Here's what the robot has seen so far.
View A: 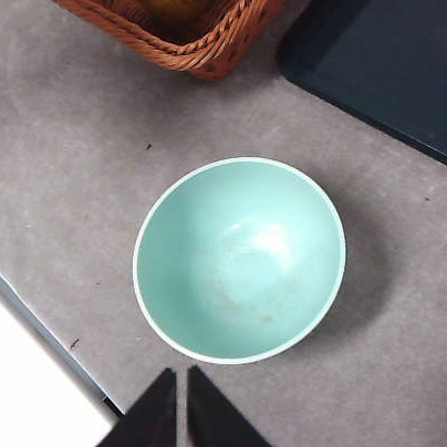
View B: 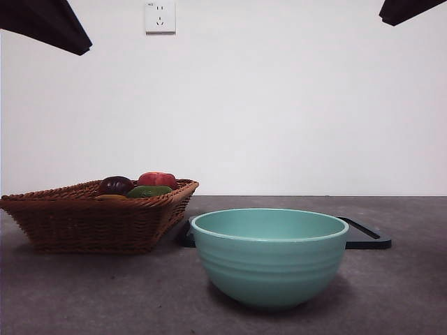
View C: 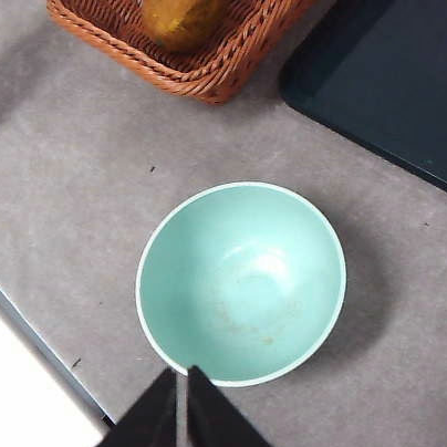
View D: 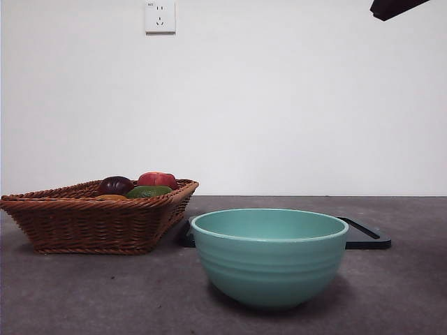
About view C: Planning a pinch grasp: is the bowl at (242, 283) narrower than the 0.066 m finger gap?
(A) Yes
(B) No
B
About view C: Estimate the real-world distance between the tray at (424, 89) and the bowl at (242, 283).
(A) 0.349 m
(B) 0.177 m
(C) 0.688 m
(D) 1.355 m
B
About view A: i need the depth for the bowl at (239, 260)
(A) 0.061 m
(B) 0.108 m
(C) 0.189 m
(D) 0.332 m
D
